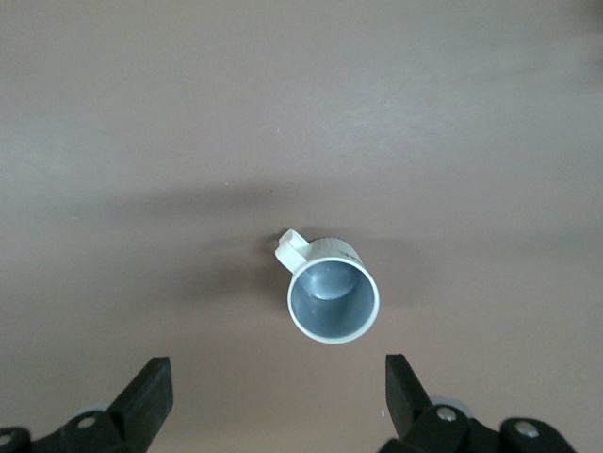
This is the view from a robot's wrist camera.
Question: am i left of the white cup
Answer: Yes

Question: Estimate the distance from the camera to the white cup. Tell me briefly.
Answer: Somewhere near 0.404 m.

